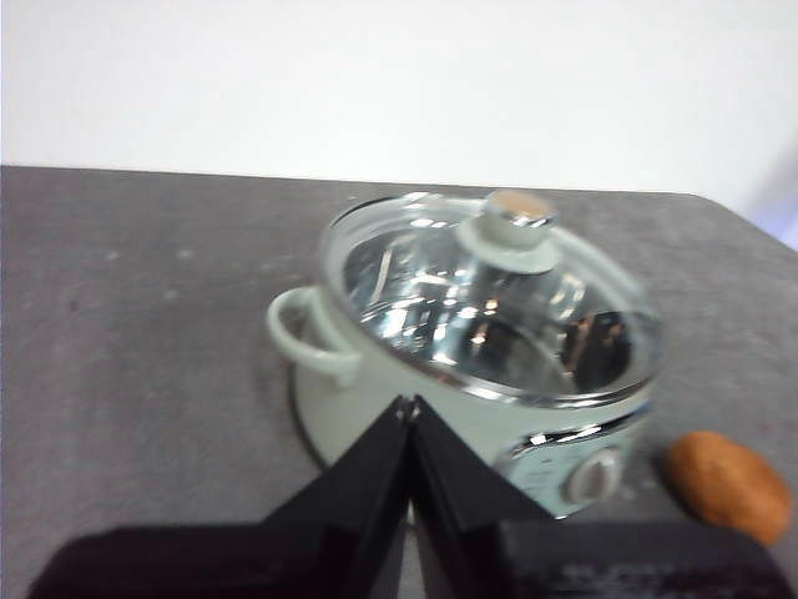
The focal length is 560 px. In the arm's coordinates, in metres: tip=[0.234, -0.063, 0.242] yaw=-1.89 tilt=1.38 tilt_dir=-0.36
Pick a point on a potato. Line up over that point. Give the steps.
Potato: pixel (728, 484)
Spot straight below the gripper: below the image
Gap right in the image ≈ 0.272 m
Gap up in the image ≈ 0.181 m
Image right, in the arm's axes = (cos(yaw), sin(yaw)) = (cos(-1.89), sin(-1.89)) = (-0.314, -0.949)
Image up, in the arm's axes = (-sin(yaw), cos(yaw)) = (0.949, -0.314)
Move = gap right × image right + gap up × image up = 0.272 × (-0.314, -0.949) + 0.181 × (0.949, -0.314) = (0.086, -0.315) m
Goal = tip + move = (0.234, -0.063) + (0.086, -0.315) = (0.320, -0.378) m
Length of the move = √(0.086² + (-0.315)²) = 0.327 m
Lined up before the move (within 0.02 m)? 0.327 ≥ 0.02, so no
